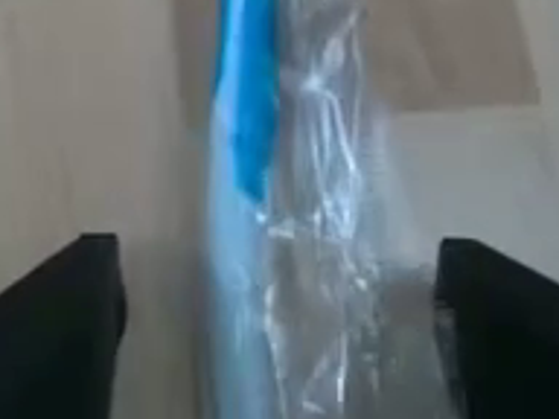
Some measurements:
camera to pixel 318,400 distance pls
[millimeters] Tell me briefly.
Measured from the camera, pixel 318,400 is 106 mm away.

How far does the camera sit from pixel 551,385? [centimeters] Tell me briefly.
The distance between the lens and pixel 551,385 is 8.1 cm.

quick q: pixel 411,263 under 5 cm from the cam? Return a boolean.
False

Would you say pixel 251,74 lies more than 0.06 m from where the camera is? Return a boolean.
True

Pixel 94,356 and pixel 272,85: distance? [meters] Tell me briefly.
The Euclidean distance from pixel 94,356 to pixel 272,85 measures 0.039 m.

